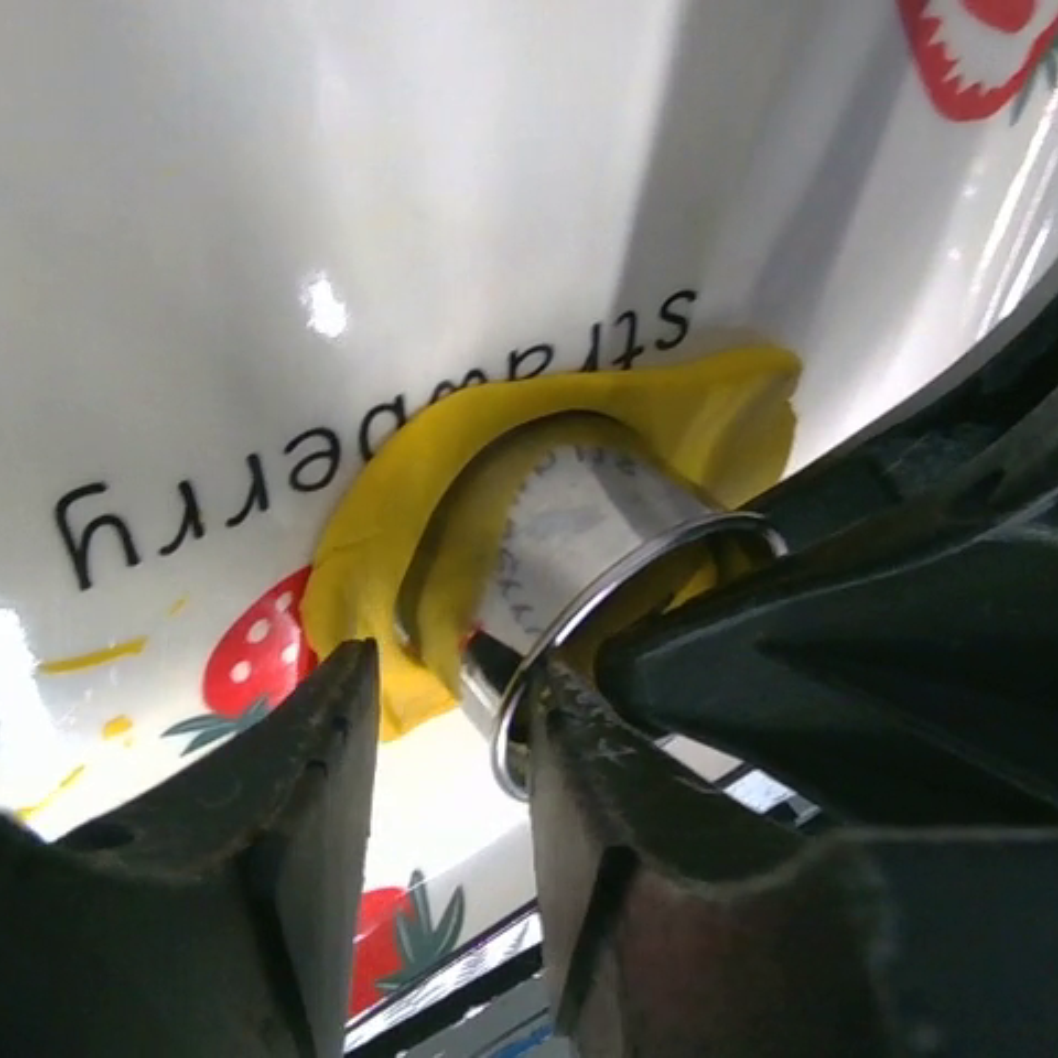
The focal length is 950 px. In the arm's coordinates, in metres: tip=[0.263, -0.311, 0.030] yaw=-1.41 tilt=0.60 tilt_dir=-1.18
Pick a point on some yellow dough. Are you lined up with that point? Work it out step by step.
Yellow dough: pixel (704, 408)
Going straight down, the gripper lands at: (444, 658)
Gap right in the image ≈ 0.063 m
Gap up in the image ≈ 0.016 m
Image right, in the arm's axes = (cos(yaw), sin(yaw)) = (cos(-1.41), sin(-1.41)) = (0.160, -0.987)
Image up, in the arm's axes = (-sin(yaw), cos(yaw)) = (0.987, 0.160)
Move = gap right · image right + gap up · image up = 0.063 · (0.160, -0.987) + 0.016 · (0.987, 0.160) = (0.026, -0.060) m
Target = tip + move = (0.263, -0.311) + (0.026, -0.060) = (0.289, -0.371) m
Distance to move = √(0.026² + (-0.060)²) = 0.065 m
Lined up (within 0.02 m)? 0.065 ≥ 0.02, so no
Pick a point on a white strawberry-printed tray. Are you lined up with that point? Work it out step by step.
White strawberry-printed tray: pixel (9, 281)
Going straight down, the gripper lands at: (444, 658)
Gap right in the image ≈ -0.042 m
Gap up in the image ≈ 0.068 m
Image right, in the arm's axes = (cos(yaw), sin(yaw)) = (cos(-1.41), sin(-1.41)) = (0.160, -0.987)
Image up, in the arm's axes = (-sin(yaw), cos(yaw)) = (0.987, 0.160)
Move = gap right · image right + gap up · image up = -0.042 · (0.160, -0.987) + 0.068 · (0.987, 0.160) = (0.060, 0.052) m
Target = tip + move = (0.263, -0.311) + (0.060, 0.052) = (0.323, -0.259) m
Distance to move = √(0.060² + 0.052²) = 0.079 m
Lined up (within 0.02 m)? 0.079 ≥ 0.02, so no
